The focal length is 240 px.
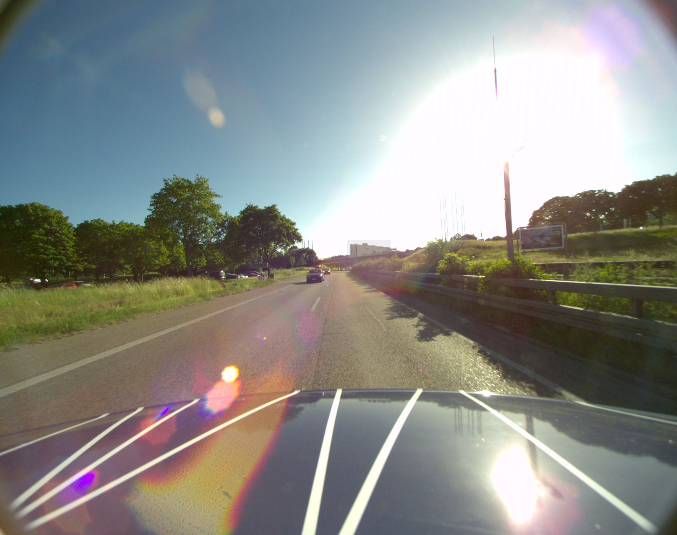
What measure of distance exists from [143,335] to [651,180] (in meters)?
89.8

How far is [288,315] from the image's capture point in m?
8.64

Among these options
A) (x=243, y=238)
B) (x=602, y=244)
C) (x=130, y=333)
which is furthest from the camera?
(x=602, y=244)

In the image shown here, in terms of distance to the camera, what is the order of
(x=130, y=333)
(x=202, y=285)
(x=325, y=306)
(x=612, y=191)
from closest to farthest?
(x=130, y=333)
(x=325, y=306)
(x=202, y=285)
(x=612, y=191)

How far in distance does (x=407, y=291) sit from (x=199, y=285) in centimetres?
1462

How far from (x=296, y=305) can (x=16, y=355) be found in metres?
7.61

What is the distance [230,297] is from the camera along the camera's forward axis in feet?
49.5

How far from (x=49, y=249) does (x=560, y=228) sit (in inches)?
4007

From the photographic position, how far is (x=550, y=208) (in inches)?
2944

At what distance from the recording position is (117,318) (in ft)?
26.0

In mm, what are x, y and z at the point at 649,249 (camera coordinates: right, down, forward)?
(45965, -3133, 35241)

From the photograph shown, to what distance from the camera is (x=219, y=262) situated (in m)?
67.1

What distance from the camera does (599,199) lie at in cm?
6356

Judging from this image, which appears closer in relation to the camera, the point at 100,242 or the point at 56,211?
the point at 100,242

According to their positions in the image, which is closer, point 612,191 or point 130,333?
point 130,333

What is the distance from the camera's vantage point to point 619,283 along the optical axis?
15.3ft

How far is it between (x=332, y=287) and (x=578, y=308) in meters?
16.0

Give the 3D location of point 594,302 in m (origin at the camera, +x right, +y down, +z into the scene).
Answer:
(3.96, 0.50, 3.70)

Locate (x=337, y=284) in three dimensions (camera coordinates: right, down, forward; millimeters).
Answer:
(-200, 1386, 23002)

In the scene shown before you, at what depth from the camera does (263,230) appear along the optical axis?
36.4 metres

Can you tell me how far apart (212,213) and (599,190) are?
92.2m

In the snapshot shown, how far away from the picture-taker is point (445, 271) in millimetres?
9098

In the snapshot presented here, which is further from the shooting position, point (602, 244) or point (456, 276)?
point (602, 244)
